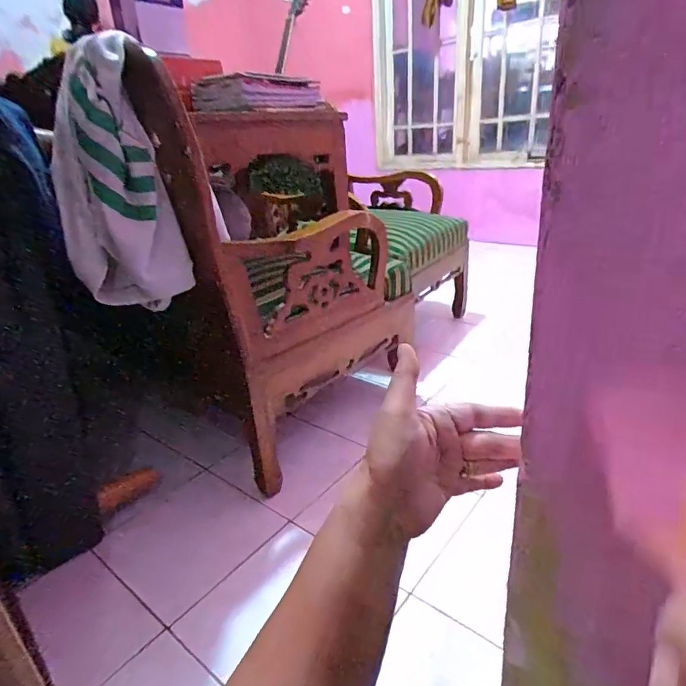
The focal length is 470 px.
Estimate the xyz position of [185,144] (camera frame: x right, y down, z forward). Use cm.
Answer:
(-26.4, -33.3, 79.2)

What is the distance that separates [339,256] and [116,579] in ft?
2.502

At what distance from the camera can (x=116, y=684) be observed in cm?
75.2

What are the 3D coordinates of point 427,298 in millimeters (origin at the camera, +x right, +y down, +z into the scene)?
(298, -158, 1664)

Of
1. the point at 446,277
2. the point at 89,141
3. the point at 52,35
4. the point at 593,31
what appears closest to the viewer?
the point at 593,31

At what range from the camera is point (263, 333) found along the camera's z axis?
3.038 feet

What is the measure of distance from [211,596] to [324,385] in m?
0.487

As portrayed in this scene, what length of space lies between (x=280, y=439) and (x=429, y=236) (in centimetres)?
84.9

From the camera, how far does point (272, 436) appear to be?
1.032m

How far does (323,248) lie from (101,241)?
0.426 metres

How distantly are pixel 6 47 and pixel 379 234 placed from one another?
1813 mm

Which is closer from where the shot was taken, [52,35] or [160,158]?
[160,158]

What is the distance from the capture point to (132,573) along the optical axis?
2.915ft

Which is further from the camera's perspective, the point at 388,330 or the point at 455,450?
the point at 388,330

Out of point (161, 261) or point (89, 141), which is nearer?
point (89, 141)

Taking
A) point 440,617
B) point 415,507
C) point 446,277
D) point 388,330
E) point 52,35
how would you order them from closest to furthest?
point 415,507 < point 440,617 < point 388,330 < point 446,277 < point 52,35

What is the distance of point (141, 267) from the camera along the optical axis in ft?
2.555

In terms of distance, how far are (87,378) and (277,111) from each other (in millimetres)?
697

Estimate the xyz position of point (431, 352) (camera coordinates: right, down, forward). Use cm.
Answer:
(32.5, 3.4, 174.2)

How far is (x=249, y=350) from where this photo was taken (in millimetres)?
909

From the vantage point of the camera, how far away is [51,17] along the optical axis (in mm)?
2120

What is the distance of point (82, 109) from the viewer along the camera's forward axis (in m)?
0.704

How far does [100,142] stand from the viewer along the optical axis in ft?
2.351
